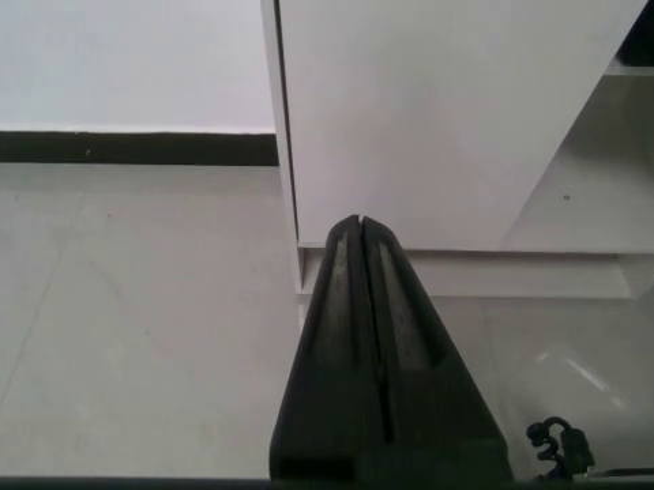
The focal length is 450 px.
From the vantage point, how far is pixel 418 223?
0.545m

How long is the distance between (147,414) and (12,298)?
30.6cm

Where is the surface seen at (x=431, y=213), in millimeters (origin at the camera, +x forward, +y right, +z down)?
(528, 120, -37)

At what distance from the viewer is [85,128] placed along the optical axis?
78.7 cm

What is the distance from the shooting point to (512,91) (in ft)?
1.281

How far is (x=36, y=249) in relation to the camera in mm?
746

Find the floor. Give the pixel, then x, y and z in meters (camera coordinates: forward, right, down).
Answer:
(94,313), at (0.687, -0.364, 0.108)

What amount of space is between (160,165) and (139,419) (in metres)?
0.467

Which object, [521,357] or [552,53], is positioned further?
[521,357]

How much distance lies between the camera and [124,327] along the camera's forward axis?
2.221 ft

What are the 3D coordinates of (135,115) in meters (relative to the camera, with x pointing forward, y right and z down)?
(0.769, -0.334, -0.224)

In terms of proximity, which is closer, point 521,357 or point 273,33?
point 273,33

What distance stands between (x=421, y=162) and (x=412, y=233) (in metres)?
0.122

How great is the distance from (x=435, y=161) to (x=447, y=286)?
30.5 centimetres

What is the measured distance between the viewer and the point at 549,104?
15.75 inches

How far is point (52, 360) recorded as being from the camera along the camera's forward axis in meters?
0.647

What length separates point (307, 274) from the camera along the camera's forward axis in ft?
2.284

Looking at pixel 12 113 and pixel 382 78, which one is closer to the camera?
pixel 382 78
